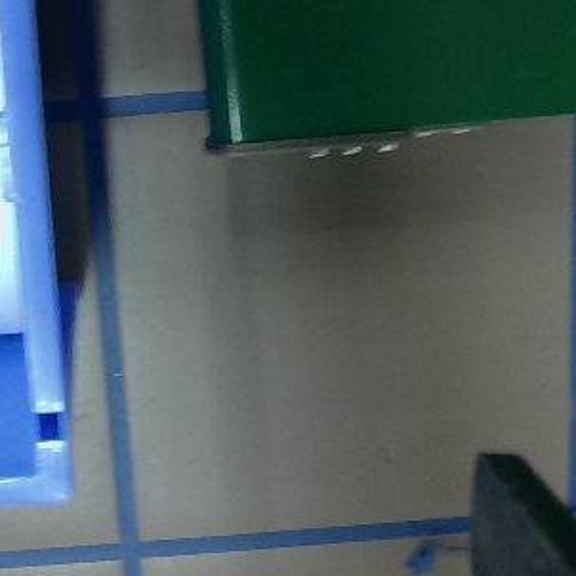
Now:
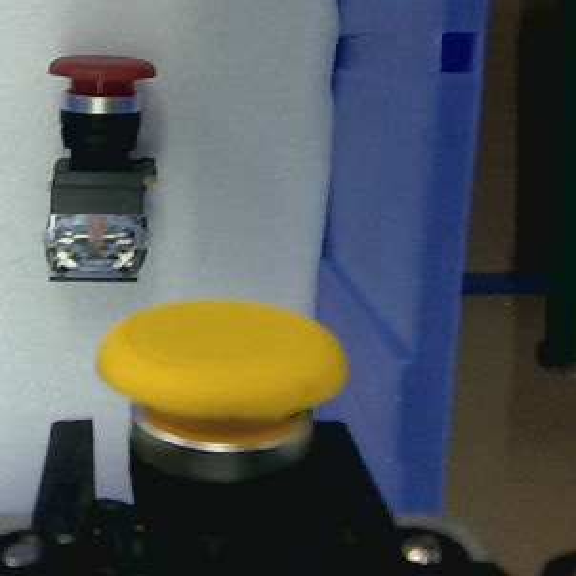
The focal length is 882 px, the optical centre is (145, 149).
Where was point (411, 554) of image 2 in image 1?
on the gripper
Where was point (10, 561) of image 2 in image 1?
on the gripper
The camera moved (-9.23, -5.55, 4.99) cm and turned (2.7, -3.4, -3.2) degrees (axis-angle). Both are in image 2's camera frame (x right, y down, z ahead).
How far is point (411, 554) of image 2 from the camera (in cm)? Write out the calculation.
Same point in image 1: it moves with the camera, so can't triangulate
Estimated depth ≈ 11.1 cm
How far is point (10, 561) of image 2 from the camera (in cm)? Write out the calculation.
Same point in image 1: it moves with the camera, so can't triangulate
Estimated depth ≈ 11.0 cm
